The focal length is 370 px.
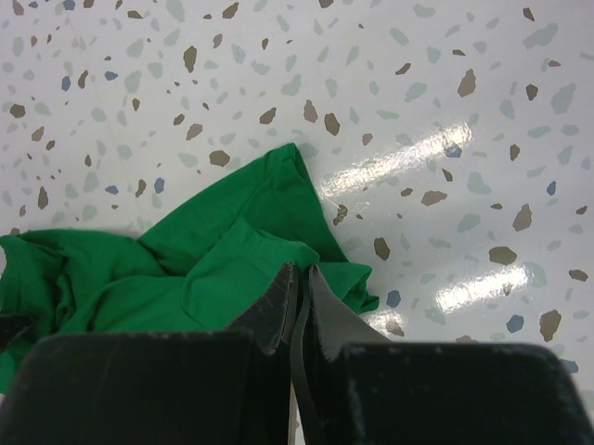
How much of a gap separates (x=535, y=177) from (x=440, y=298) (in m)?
0.12

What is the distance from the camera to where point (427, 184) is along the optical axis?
311 millimetres

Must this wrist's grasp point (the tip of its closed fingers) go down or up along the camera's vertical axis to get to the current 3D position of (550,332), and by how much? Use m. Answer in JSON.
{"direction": "down", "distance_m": 0.068}

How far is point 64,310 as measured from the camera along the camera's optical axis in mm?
382

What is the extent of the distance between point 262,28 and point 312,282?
0.987ft

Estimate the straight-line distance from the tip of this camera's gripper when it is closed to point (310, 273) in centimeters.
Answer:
2.1

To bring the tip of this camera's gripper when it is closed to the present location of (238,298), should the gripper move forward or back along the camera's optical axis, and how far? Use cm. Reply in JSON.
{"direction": "forward", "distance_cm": 17.0}

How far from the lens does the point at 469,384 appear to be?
1.21 inches

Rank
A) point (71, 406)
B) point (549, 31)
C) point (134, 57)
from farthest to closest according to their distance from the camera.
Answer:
point (134, 57) > point (549, 31) > point (71, 406)

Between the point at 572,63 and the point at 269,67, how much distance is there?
0.25 m

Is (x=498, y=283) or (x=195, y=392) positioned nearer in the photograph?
(x=195, y=392)

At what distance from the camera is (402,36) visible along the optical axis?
0.31m

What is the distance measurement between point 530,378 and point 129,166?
0.41 meters

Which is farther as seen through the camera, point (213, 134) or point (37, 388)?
point (213, 134)

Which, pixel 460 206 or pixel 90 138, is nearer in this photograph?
pixel 460 206

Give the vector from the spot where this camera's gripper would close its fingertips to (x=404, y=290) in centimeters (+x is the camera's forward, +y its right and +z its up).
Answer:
(17.1, 8.9, -3.7)

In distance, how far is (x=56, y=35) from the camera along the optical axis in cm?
38.8

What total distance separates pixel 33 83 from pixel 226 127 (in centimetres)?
23.7

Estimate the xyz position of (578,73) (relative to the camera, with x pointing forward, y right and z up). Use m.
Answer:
(0.281, 0.214, 0.120)

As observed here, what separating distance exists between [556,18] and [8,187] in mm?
564

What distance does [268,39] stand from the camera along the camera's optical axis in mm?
335

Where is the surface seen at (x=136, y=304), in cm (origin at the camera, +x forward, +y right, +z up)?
(35.4, -16.3, -7.5)

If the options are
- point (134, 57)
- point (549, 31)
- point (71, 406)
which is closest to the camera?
point (71, 406)

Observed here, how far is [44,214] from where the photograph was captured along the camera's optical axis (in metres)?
0.40

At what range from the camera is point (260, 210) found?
0.34 metres

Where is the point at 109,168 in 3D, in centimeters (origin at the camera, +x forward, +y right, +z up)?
(38.2, -20.6, 6.3)

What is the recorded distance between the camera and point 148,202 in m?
0.37
